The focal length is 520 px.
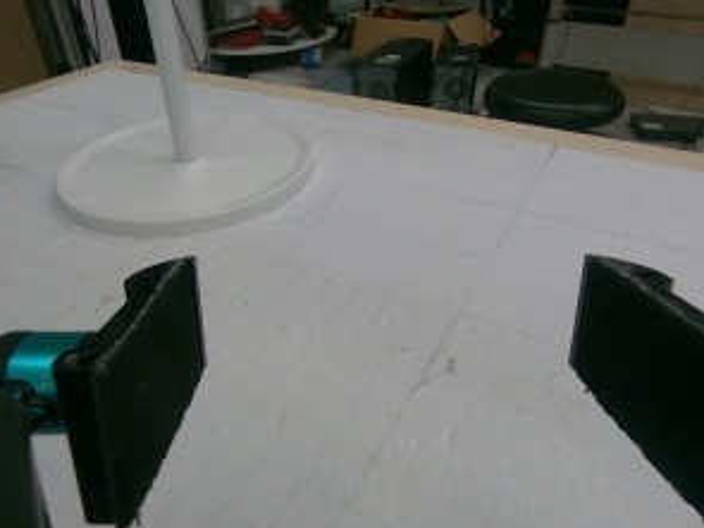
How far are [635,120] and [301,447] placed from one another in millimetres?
2269

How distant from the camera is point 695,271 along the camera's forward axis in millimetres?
321

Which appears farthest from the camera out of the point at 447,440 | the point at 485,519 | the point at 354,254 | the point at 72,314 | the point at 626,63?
the point at 626,63

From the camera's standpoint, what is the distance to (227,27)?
3031 millimetres

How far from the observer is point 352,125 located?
51.7cm

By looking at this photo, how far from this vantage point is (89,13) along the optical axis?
1347 mm

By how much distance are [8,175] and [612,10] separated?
2268 millimetres

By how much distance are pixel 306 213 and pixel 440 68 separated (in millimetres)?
1655

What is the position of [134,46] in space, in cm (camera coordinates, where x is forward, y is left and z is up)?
(141.7, 60.4, 60.4)

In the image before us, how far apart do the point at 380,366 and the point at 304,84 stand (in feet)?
9.135

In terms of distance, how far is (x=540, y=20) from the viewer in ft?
9.184

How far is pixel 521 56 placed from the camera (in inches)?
111.21

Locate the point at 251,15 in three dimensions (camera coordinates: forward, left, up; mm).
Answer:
(3189, 623, 1538)

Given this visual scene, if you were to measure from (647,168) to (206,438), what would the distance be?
0.403 meters

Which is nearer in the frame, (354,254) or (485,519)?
(485,519)

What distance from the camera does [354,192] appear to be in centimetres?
40.4

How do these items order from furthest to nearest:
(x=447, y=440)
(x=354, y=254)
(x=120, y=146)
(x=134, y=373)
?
1. (x=120, y=146)
2. (x=354, y=254)
3. (x=447, y=440)
4. (x=134, y=373)

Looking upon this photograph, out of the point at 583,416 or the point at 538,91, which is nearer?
the point at 583,416

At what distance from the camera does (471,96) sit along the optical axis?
6.185 ft

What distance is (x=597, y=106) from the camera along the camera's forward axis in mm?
1156

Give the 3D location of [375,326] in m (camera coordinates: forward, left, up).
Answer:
(0.282, -0.013, -0.034)

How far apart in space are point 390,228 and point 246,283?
0.109m
